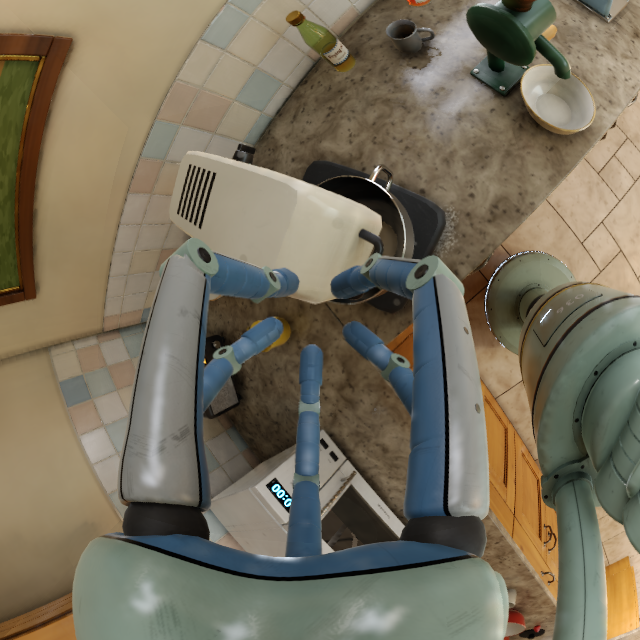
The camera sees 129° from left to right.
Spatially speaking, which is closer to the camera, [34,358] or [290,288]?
[290,288]

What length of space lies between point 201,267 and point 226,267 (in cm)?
1.5

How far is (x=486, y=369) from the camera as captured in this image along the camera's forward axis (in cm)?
128.7

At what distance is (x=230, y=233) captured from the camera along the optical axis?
31.9 centimetres

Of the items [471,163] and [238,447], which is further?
[238,447]

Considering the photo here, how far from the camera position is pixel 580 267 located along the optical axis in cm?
92.5

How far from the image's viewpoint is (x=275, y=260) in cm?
28.9

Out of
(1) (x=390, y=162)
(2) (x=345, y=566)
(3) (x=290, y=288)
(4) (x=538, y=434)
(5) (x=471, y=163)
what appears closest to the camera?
(2) (x=345, y=566)

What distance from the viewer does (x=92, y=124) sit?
0.344 metres

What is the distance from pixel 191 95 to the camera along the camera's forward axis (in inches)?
17.55

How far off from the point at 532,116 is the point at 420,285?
1.826 ft

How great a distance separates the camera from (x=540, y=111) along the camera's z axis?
0.317m

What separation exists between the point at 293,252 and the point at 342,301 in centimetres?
18.3

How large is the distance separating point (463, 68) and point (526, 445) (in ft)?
5.652

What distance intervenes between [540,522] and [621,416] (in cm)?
120.8

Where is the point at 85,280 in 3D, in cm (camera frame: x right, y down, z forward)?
(-71.1, -12.0, 64.8)

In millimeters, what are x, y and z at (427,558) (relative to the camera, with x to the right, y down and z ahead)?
(13, 28, 23)

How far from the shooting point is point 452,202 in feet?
1.560

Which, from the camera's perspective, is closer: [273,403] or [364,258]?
[364,258]

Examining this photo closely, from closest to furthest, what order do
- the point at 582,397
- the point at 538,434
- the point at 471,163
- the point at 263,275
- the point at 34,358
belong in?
the point at 263,275 < the point at 582,397 < the point at 538,434 < the point at 471,163 < the point at 34,358

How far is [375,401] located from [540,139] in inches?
26.96

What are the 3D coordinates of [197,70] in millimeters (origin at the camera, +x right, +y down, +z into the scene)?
(-261, -532, 398)

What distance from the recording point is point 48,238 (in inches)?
17.82
